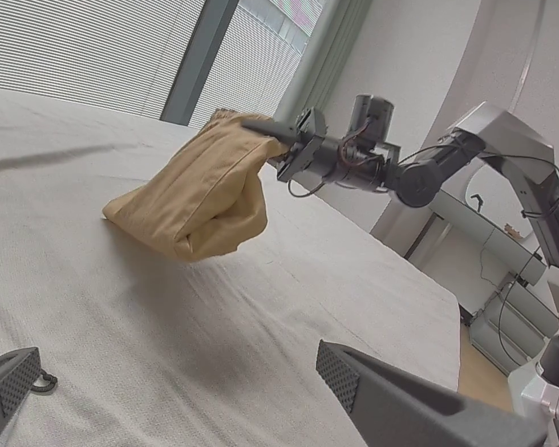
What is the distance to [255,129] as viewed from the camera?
1.178 feet

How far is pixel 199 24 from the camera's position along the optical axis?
127.9 centimetres

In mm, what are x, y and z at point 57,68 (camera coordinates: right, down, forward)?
(-837, -635, 847)

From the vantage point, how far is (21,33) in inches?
26.03

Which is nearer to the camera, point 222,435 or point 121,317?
point 222,435

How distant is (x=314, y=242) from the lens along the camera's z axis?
83.2 cm

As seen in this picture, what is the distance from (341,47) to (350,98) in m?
0.37

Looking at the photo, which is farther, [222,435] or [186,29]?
[186,29]

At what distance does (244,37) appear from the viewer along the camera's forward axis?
1473 mm

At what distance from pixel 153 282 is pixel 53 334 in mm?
157

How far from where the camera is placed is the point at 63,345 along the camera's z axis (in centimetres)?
21.5

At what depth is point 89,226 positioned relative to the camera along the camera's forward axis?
0.37 meters

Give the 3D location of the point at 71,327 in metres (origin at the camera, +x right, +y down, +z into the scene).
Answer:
(-0.197, 0.110, 0.234)

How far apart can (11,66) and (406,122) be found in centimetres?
224.4

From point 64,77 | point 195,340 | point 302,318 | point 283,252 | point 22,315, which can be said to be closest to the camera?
point 22,315

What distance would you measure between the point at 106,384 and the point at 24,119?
2.357 ft

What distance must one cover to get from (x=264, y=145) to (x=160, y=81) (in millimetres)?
1288

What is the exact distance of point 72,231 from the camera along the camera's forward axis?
339 millimetres

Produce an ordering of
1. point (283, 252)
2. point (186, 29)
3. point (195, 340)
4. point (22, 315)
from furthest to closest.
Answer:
point (186, 29), point (283, 252), point (195, 340), point (22, 315)

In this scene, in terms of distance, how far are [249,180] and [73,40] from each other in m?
1.14

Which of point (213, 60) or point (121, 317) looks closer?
point (121, 317)

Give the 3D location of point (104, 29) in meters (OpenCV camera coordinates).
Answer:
(-0.670, -0.824, 0.920)

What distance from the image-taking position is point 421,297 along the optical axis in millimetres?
913
